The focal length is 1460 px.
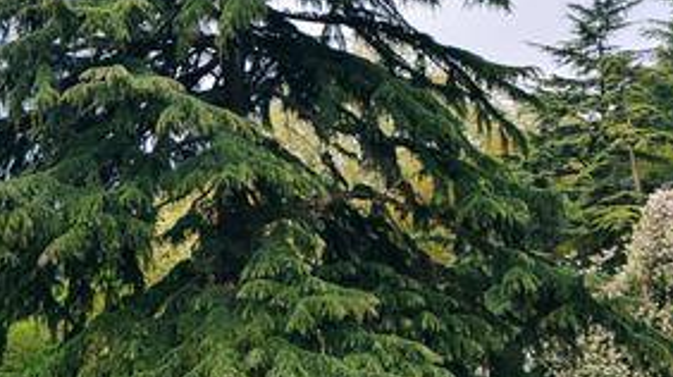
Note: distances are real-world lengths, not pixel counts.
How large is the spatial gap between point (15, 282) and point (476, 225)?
28.3 ft

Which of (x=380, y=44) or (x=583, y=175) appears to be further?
(x=583, y=175)

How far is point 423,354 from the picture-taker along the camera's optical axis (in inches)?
972

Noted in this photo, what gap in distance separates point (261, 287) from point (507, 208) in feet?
17.0

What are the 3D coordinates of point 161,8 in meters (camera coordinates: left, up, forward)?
(3.22, 3.31, 26.62)

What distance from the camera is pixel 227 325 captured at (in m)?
24.4

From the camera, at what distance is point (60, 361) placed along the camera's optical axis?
2570cm

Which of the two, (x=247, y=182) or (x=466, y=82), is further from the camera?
(x=466, y=82)

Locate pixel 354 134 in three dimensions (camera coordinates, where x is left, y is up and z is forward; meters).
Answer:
(-0.35, 1.05, 28.51)

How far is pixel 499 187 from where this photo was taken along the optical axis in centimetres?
2803

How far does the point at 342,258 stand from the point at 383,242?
1.00 metres

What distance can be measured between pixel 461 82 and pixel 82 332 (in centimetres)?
924

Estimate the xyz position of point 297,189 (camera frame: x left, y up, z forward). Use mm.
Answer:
(685, -18, 25313)

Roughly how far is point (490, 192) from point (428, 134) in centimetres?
161

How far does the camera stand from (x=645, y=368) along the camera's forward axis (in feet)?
100

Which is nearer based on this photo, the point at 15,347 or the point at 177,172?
the point at 177,172

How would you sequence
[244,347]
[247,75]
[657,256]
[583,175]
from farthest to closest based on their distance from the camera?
[583,175]
[657,256]
[247,75]
[244,347]

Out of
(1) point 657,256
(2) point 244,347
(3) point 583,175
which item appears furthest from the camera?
(3) point 583,175

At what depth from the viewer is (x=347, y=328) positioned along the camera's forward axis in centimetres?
2466

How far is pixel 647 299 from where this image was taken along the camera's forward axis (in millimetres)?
37350

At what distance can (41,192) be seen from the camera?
24.5m

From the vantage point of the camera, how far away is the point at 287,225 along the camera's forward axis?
2543 cm

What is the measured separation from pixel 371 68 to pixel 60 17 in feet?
21.0
